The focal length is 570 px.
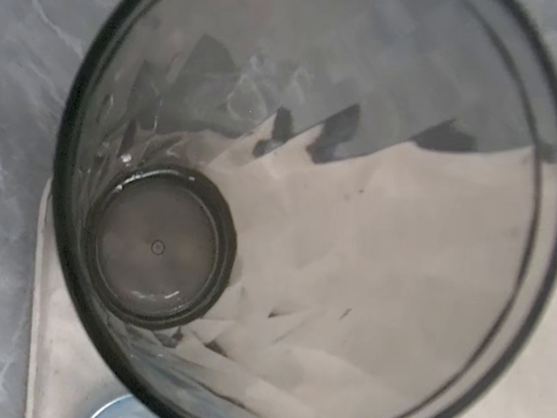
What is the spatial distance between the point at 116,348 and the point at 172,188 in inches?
5.73

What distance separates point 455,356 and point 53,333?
0.495ft

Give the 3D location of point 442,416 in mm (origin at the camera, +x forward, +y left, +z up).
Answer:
(106, -25, -32)

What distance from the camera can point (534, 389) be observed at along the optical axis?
28.3cm

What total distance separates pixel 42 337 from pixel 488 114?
0.16 metres

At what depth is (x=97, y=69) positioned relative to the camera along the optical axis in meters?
0.09

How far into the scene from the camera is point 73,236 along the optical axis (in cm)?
8.8

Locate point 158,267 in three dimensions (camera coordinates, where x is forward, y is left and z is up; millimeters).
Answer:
(225, 45, -20)

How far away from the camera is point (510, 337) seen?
111 millimetres

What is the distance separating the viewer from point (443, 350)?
117 millimetres

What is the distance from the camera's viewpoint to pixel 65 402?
21.1 centimetres

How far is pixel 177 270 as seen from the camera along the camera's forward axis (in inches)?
8.95

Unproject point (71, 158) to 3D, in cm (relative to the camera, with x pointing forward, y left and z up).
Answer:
(8.9, 3.2, 0.8)

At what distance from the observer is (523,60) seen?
11.6 centimetres

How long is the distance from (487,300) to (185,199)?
13.5 centimetres

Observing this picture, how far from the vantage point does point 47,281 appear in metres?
0.21

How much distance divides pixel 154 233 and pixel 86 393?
0.218 feet
